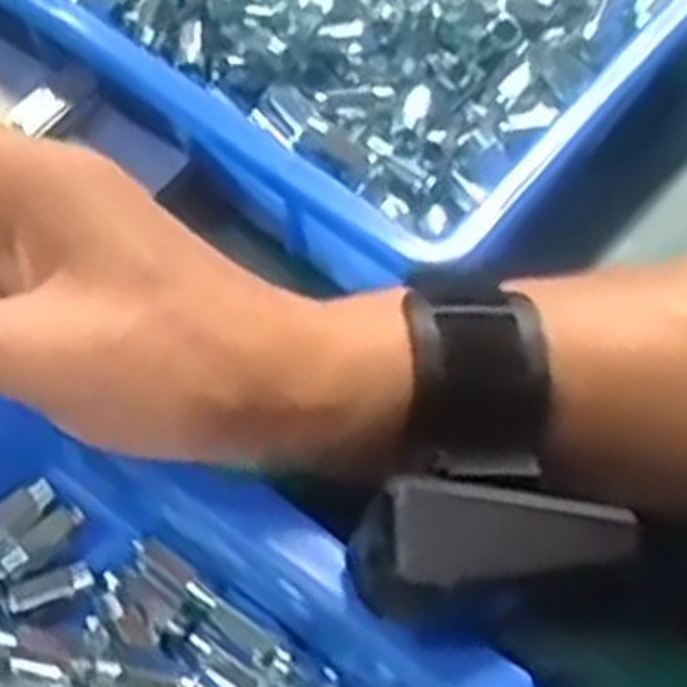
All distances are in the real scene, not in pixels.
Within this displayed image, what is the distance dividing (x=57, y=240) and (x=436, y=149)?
0.541 ft

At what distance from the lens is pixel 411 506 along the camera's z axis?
0.316 metres

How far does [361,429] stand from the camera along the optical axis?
326mm

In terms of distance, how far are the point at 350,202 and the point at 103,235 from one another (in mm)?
93

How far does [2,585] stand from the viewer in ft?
1.200

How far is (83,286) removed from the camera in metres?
0.302

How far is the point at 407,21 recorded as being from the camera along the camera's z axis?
0.431 metres

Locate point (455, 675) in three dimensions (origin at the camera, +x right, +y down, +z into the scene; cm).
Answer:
(2.7, 8.1, 32.6)

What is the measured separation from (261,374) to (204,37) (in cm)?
16.4

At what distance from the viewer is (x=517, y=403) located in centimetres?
33.3

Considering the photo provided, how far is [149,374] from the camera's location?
0.300m

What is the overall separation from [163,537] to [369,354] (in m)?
0.093

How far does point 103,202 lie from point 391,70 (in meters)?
0.156

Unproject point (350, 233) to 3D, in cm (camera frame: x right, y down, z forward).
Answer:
(0.2, -3.3, 37.7)

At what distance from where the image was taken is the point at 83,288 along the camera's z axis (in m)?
0.301

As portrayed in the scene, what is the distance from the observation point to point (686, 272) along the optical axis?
358mm

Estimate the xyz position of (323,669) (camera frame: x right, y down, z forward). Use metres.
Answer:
(-0.006, 0.090, 0.360)

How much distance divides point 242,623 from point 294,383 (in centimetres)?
8.4
